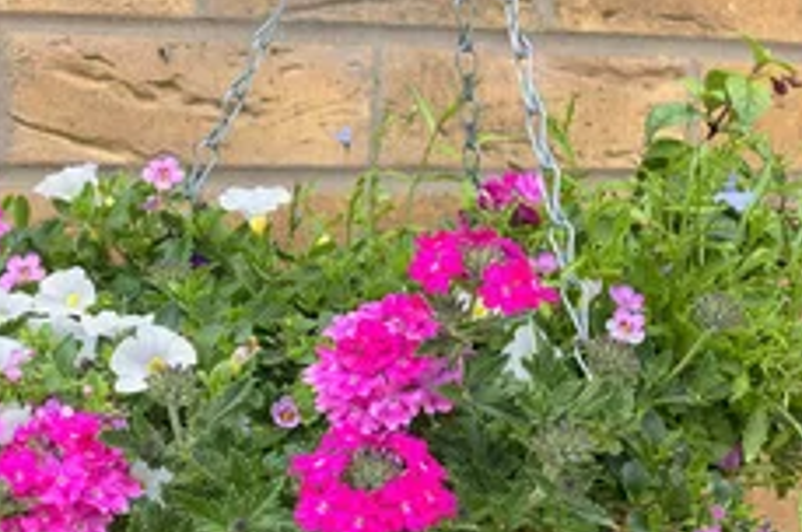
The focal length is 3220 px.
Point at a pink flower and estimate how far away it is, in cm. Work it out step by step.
Pixel: (369, 488)
Edge pixels: (299, 488), (453, 495)
Size in the image = √((453 − 299)² + (495 − 488)²) = 154 px
Physical size ≈ 6.7 cm
Distance from the camera = focal length × physical size / size in the image = 3220 × 6.7 / 154 = 140.1 cm
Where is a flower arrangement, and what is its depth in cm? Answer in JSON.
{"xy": [358, 453], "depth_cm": 140.3}
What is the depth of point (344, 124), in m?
1.795
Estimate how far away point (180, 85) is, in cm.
175.1
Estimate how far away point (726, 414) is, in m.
1.525
